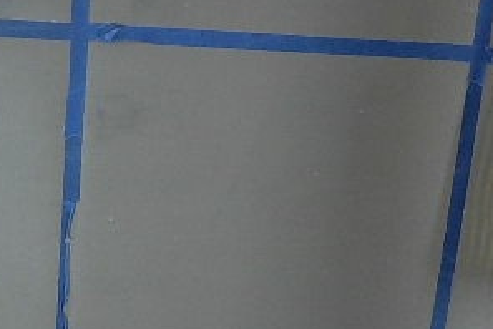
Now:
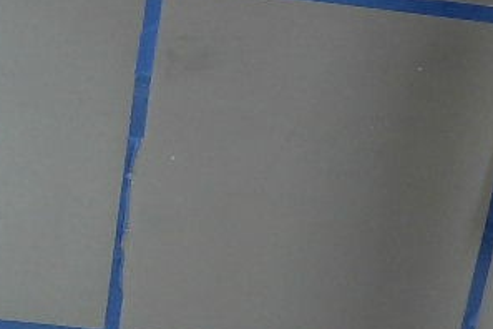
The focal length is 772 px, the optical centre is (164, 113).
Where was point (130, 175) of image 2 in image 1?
[68, 240]
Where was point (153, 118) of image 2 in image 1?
[88, 180]
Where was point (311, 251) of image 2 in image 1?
[262, 305]
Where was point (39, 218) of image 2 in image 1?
out of view
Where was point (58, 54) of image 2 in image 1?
out of view
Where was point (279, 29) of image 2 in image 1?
[212, 80]
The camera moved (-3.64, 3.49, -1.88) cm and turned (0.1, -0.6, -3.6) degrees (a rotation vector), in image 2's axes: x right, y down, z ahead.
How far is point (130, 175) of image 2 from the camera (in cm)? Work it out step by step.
Same point in image 1: (68, 240)
Lens distortion: small
Corrected for the turn = (68, 240) rotated by (-0.1, 0.6, 3.6) degrees = (68, 235)
Shift in x = 68 - 130 = -62 px
Pixels from centre = 68 - 164 = -96 px
Depth = (focal length * move right - pixels from centre * move ahead) / shift = (772 * (-3.64) - (-96) * (-1.88)) / (-62) = (-2810.08 - 180.48) / (-62) = -2990.56 / (-62) = 48.2 cm
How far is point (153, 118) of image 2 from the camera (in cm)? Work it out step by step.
Same point in image 1: (88, 180)
Lens distortion: small
Corrected for the turn = (88, 180) rotated by (-0.1, 0.6, 3.6) degrees = (92, 177)
Shift in x = 92 - 153 = -61 px
Pixels from centre = 92 - 164 = -72 px
Depth = (focal length * move right - pixels from centre * move ahead) / shift = (772 * (-3.64) - (-72) * (-1.88)) / (-61) = (-2810.08 - 135.36) / (-61) = -2945.44 / (-61) = 48.3 cm
